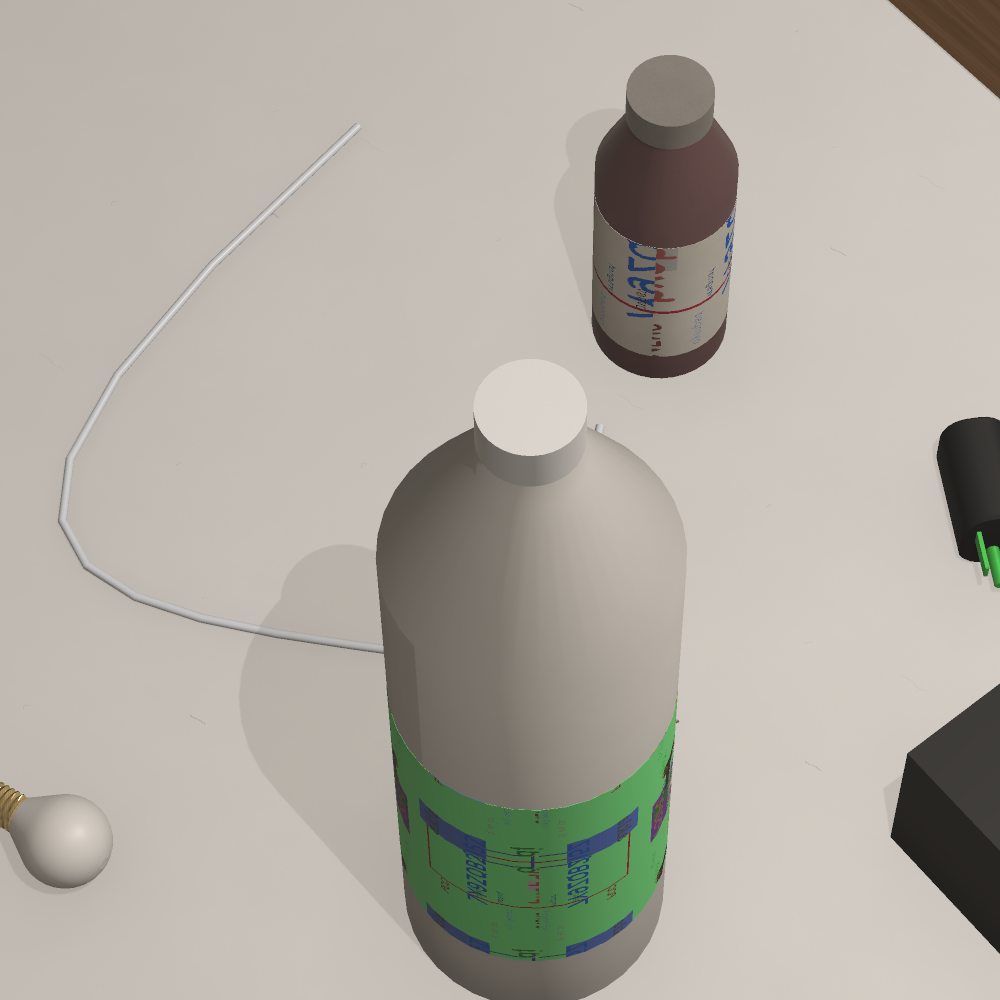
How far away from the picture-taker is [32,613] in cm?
125.1

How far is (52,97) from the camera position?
1364 millimetres

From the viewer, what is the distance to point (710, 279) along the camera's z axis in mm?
1251

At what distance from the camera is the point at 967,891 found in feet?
3.849

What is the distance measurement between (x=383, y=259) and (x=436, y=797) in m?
0.323

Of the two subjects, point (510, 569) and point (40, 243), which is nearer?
point (510, 569)

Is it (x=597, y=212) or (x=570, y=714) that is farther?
(x=597, y=212)

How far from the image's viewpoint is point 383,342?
130.6 centimetres

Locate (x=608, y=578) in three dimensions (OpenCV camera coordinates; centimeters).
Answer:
(3.0, 2.1, 96.1)

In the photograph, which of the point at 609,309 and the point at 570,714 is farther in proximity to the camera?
the point at 609,309

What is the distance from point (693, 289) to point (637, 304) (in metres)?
0.022

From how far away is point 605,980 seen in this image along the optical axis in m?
1.172

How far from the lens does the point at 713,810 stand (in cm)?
120.9

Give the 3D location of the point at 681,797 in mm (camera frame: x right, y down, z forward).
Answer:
(62, 102, 1212)

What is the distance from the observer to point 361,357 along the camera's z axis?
1303 millimetres

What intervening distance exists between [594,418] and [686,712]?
124mm

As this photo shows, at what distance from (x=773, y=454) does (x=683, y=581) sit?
29.7 centimetres
